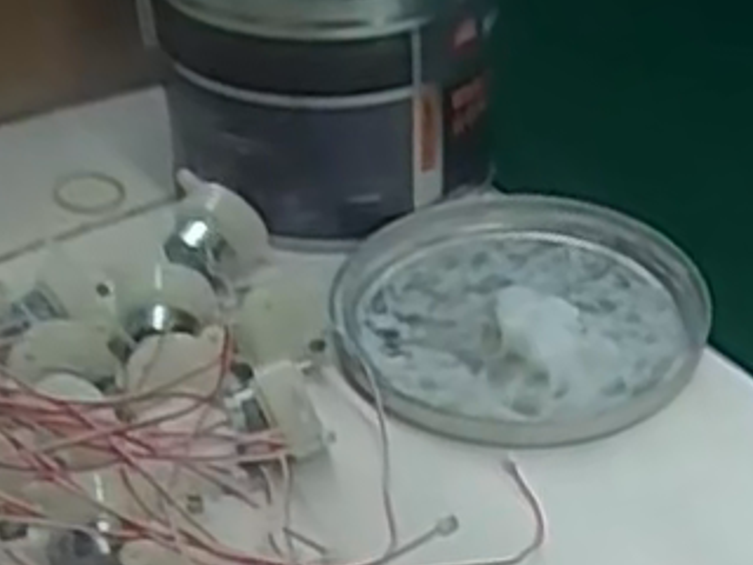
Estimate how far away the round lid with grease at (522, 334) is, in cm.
50.3
